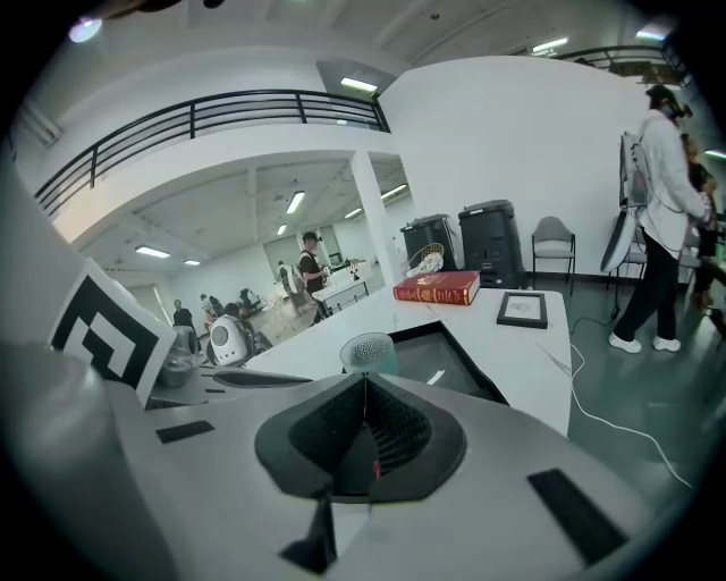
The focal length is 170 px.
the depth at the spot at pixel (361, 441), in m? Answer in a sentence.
The spot at pixel (361, 441) is at a depth of 0.172 metres.
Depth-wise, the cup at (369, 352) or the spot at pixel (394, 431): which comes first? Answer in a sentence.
Comparing the cup at (369, 352) with the spot at pixel (394, 431), the nearer to the camera is the spot at pixel (394, 431).
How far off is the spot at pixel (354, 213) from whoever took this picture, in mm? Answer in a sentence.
The spot at pixel (354, 213) has a depth from the camera of 4860 millimetres.
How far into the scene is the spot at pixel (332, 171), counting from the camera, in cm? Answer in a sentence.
Along the camera's viewing axis, the spot at pixel (332, 171) is 297.3 centimetres out.
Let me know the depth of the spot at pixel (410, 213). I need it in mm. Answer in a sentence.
The spot at pixel (410, 213) has a depth from the camera of 4460 millimetres.
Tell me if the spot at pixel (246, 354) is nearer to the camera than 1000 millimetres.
no
